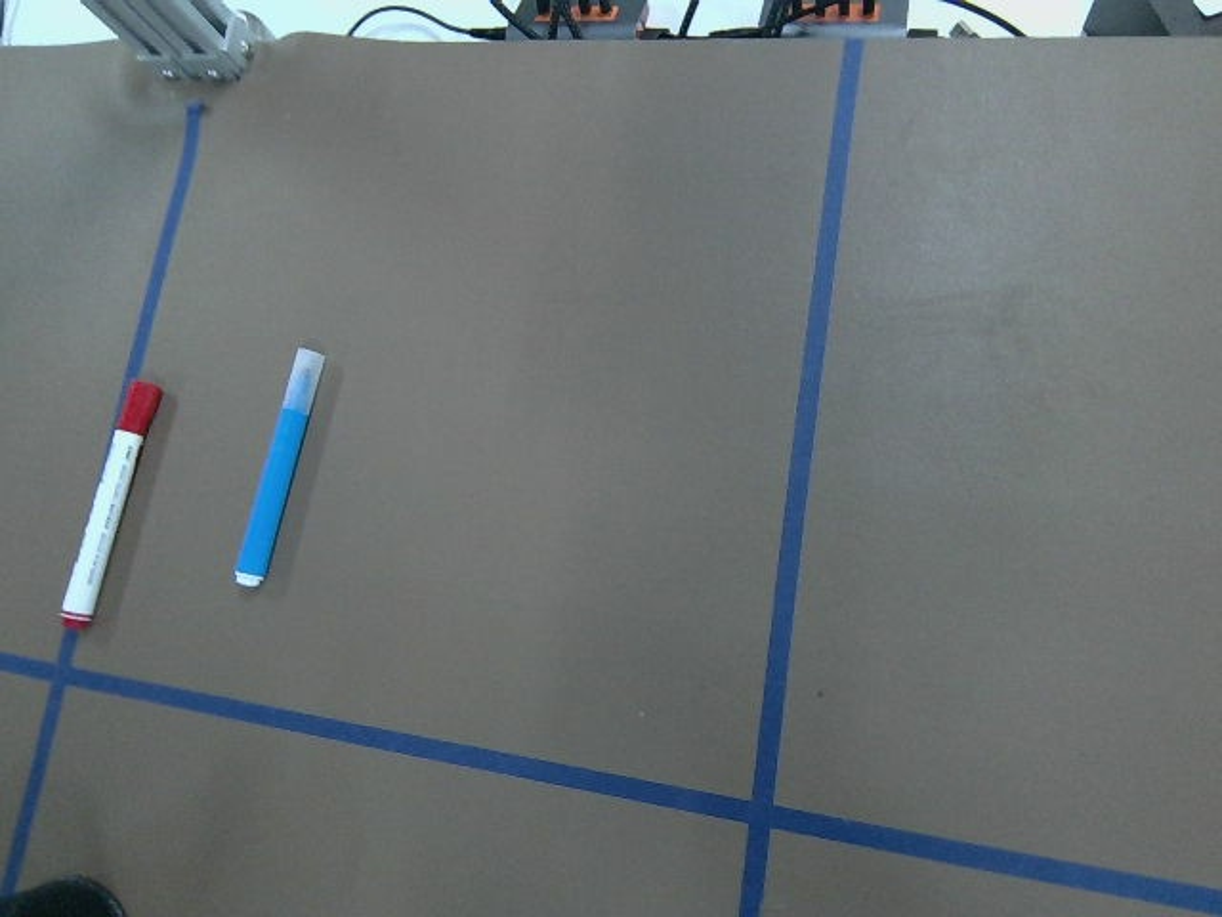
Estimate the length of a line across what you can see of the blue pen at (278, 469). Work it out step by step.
Actual span ≈ 13.9 cm
Endpoints: (247, 585), (310, 350)
Apparent span = sqrt((310 - 247)^2 + (585 - 350)^2) = 243 px
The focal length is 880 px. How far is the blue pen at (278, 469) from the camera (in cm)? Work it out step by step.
Distance from the camera = focal length * actual span / apparent span = 880 * 13.9 / 243 = 50.3 cm
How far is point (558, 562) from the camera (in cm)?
46.0
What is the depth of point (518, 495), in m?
0.475
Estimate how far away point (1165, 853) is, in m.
0.368
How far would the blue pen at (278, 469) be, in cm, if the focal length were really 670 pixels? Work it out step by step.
Distance from the camera = focal length * actual span / apparent span = 670 * 13.9 / 243 = 38.3 cm
